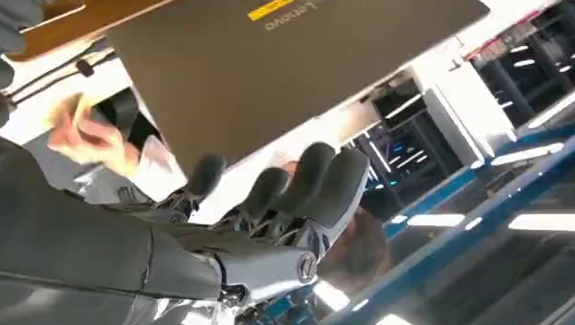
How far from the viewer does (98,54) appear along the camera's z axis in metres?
0.616

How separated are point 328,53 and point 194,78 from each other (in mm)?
141

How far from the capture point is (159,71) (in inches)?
16.38

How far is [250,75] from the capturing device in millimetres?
406

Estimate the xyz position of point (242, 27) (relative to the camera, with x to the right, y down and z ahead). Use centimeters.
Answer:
(-5.0, -15.0, 43.5)

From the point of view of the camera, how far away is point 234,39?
0.428m

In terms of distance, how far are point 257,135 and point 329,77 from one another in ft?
0.312

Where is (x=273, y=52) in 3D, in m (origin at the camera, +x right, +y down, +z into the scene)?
(-0.015, -0.116, 0.416)

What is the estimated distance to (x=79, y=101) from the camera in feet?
2.288

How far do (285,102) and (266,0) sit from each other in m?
0.144

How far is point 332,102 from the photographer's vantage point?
385 millimetres

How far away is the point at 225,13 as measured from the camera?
44.6 cm

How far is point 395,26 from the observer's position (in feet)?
1.386

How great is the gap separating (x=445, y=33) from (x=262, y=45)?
0.632 feet

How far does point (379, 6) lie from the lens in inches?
17.17

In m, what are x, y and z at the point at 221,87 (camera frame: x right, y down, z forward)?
(-0.067, -0.077, 0.402)

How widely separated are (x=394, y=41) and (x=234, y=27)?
0.173 m

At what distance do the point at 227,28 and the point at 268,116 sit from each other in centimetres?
12.7
